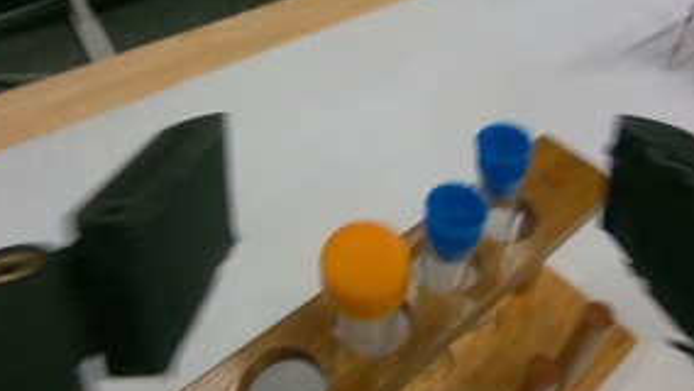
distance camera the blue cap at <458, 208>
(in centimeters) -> It's about 13.8 centimeters away.
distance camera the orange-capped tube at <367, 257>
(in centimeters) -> It's about 12.2 centimeters away.
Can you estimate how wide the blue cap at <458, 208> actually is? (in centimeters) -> Around 1.4 centimeters, I'd say.
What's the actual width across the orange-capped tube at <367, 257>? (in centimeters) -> Looks like 1.9 centimeters.
